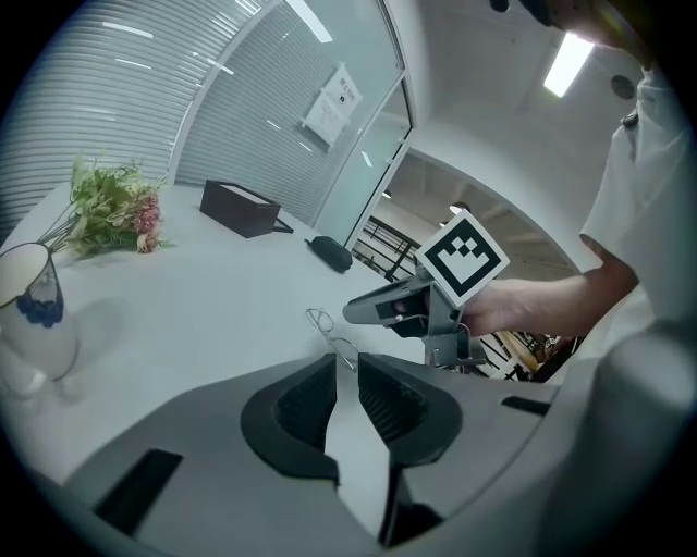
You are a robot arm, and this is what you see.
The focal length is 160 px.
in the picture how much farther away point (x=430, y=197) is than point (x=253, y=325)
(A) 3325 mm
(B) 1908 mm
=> A
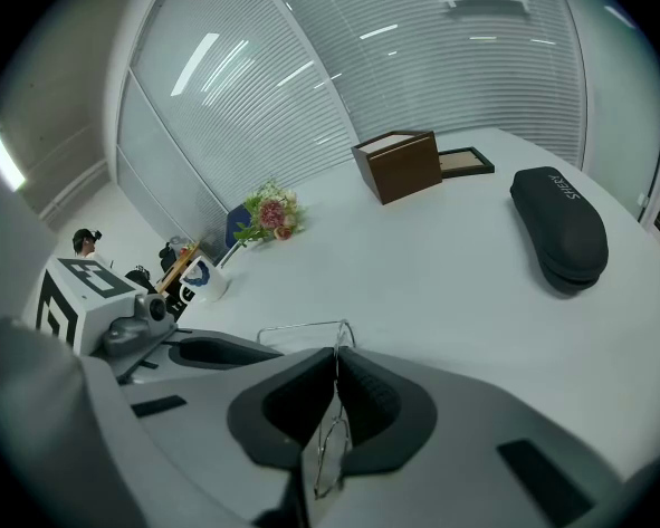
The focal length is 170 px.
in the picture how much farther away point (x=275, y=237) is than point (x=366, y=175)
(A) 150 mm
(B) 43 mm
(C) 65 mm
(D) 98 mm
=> D
